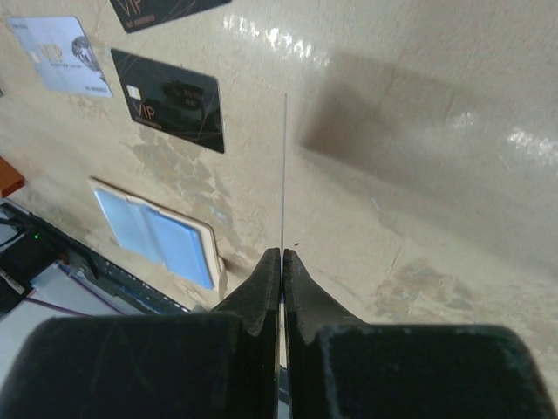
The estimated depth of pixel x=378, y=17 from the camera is 136 mm.
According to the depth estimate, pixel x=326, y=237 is 238 mm from the camera.
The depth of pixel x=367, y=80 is 154 mm.
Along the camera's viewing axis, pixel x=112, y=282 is 556 mm out.
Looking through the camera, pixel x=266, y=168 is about 221 mm away.
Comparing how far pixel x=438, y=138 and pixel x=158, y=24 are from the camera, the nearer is pixel x=438, y=138.
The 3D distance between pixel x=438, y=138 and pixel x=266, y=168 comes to 105 mm.
